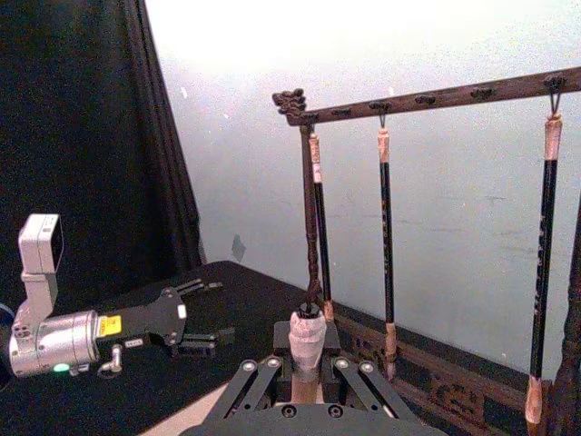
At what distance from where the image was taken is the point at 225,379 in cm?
49.6

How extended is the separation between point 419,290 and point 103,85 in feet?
2.882

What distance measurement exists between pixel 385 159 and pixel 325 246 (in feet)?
0.416

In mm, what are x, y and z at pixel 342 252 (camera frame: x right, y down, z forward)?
(97, 60, 640)

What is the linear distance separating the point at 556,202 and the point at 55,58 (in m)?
1.006

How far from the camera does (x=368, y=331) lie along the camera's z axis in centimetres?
38.6

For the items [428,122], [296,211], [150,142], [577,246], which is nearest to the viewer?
[577,246]

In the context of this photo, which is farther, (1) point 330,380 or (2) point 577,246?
(2) point 577,246

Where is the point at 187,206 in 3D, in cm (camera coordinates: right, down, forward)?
(-29.3, -3.4, 103.8)

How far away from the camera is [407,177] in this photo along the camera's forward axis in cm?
50.3

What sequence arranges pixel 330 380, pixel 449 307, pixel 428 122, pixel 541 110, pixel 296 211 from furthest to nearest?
1. pixel 296 211
2. pixel 449 307
3. pixel 428 122
4. pixel 541 110
5. pixel 330 380

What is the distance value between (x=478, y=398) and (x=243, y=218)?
0.647 meters

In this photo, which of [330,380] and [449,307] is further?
[449,307]

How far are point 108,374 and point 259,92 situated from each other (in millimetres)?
538

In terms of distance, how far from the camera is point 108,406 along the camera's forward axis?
0.469 m

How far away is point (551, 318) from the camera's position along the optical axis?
408 millimetres

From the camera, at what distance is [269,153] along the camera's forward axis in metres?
0.725

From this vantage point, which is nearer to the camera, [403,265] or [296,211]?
[403,265]

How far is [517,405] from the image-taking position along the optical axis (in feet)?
0.879

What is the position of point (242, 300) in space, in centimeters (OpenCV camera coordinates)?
(-9.3, 16.7, 73.1)

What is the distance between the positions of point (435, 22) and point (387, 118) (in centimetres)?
12.8

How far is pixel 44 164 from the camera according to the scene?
82.6 cm

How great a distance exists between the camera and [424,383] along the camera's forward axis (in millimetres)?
358
